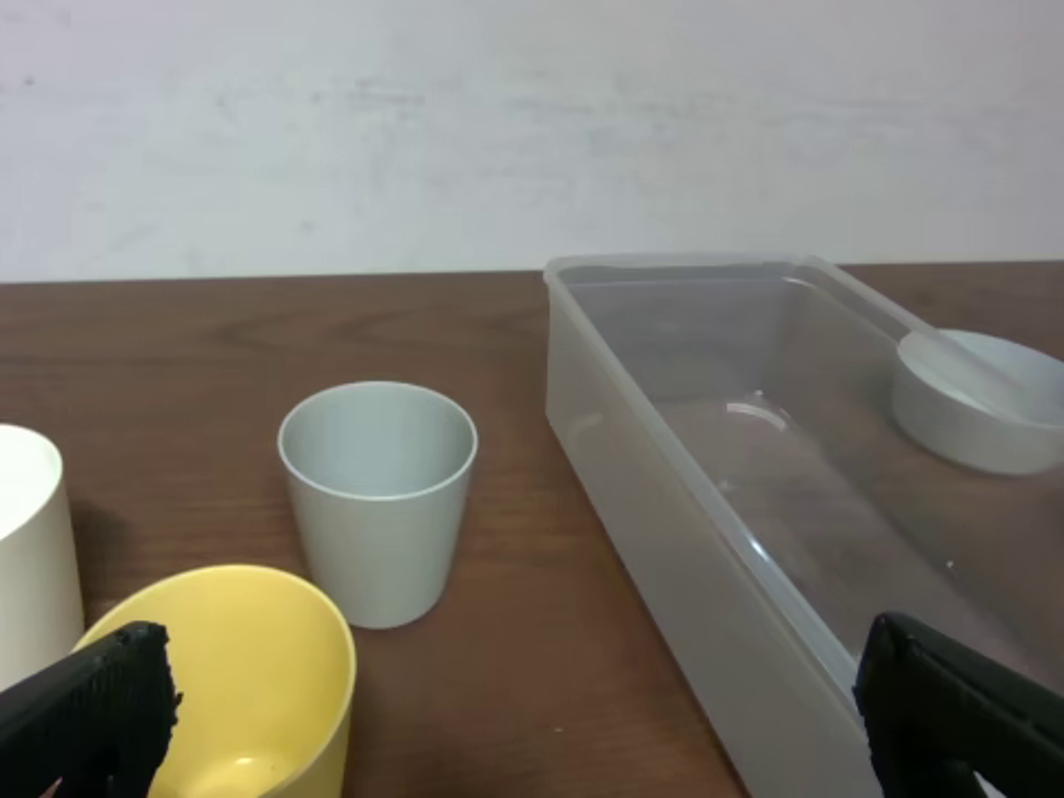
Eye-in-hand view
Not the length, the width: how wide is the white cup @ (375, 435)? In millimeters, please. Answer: 66 mm
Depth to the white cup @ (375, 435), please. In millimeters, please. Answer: 319 mm
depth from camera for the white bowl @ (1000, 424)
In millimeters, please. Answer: 321 mm
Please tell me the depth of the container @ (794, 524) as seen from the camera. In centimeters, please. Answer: 38.2 cm
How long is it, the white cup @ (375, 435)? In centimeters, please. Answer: 10.2 cm
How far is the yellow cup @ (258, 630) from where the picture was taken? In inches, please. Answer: 9.0 in
